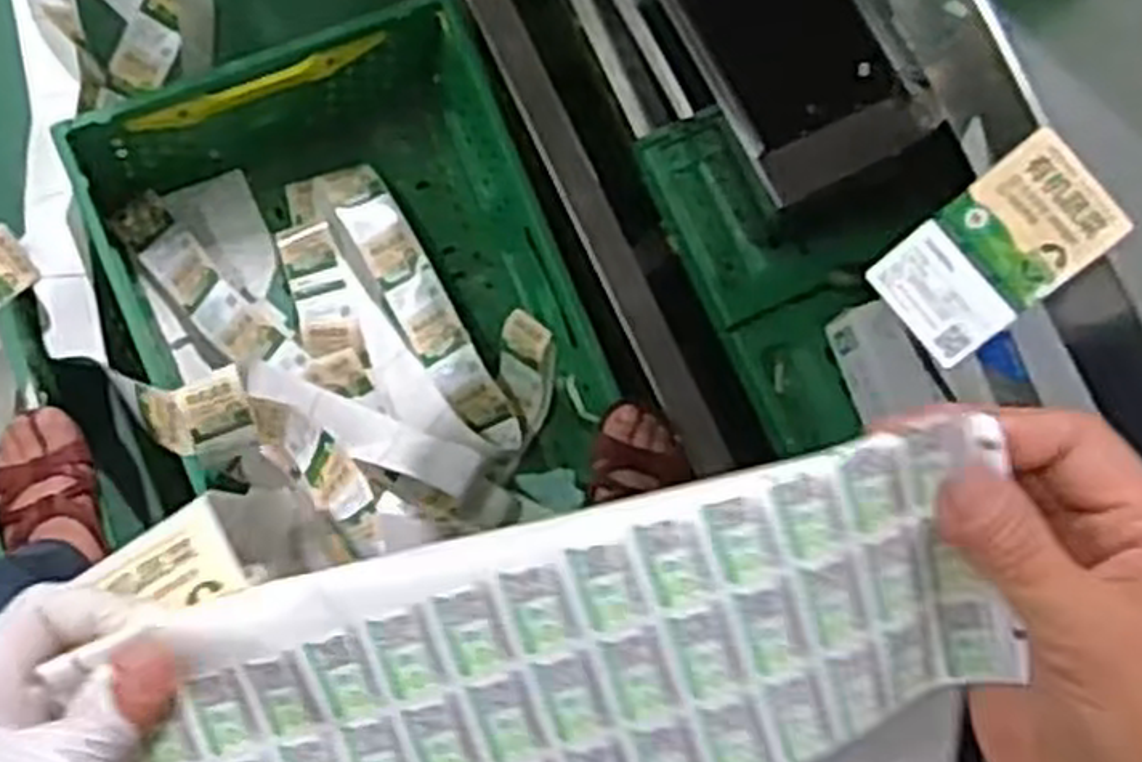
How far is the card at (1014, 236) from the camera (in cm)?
48.8
